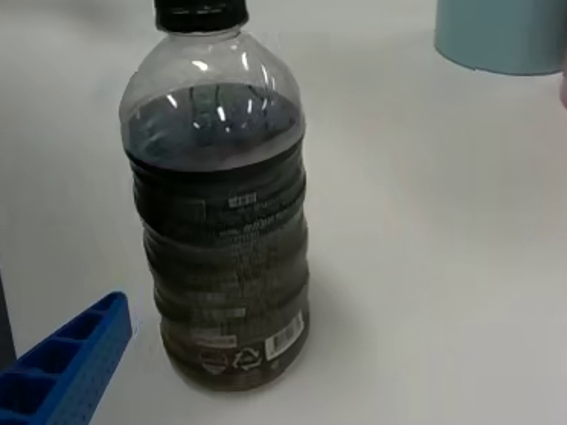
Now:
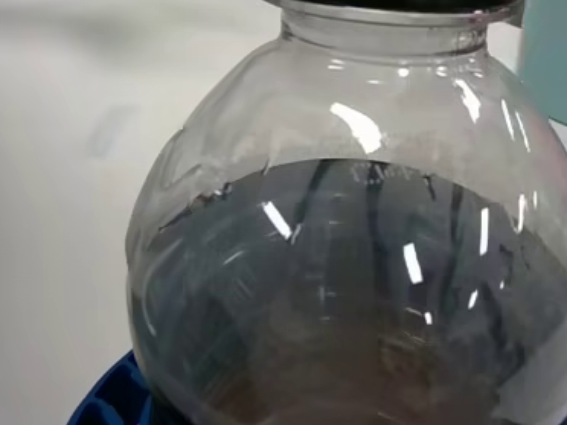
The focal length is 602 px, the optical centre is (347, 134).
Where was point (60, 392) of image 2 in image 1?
[108, 253]
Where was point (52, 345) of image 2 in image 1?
[98, 229]
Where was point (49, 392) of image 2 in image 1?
[101, 253]
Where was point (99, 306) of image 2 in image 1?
[125, 206]
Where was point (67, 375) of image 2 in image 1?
[111, 244]
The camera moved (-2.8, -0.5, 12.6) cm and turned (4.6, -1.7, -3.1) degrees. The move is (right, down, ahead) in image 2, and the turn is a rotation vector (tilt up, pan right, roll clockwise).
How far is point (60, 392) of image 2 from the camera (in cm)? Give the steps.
Same point in image 1: (108, 253)
Lens distortion: small
With the camera's turn undone = (108, 253) rotated by (-4.6, 1.7, 3.1) degrees = (117, 290)
Parallax in y = 290 - 392 = -102 px
Pixels from centre = 290 - 134 = 156 px
Depth = (focal length · move down - pixels from centre · move ahead) / parallax = (602 · (-0.5) - 156 · 12.6) / (-102) = (-301 - 1965.6) / (-102) = -2266.6 / (-102) = 22.2 cm
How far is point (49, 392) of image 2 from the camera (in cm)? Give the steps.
Same point in image 1: (101, 253)
Lens distortion: small
With the camera's turn undone = (101, 253) rotated by (-4.6, 1.7, 3.1) degrees = (110, 289)
Parallax in y = 289 - 392 = -103 px
Pixels from centre = 289 - 134 = 155 px
Depth = (focal length · move down - pixels from centre · move ahead) / parallax = (602 · (-0.5) - 155 · 12.6) / (-103) = (-301 - 1953) / (-103) = -2254 / (-103) = 21.9 cm
